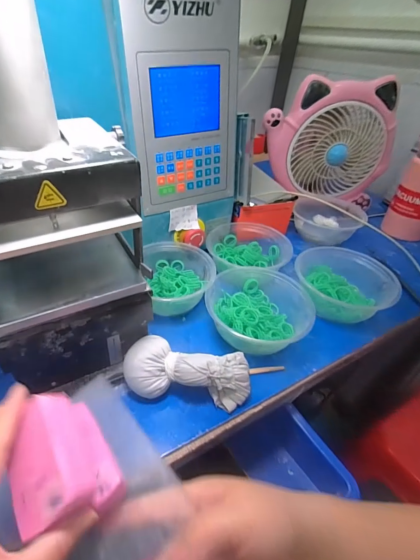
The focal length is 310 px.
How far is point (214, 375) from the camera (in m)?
0.32
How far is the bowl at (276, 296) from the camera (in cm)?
42.0
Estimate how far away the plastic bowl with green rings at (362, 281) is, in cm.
45.7
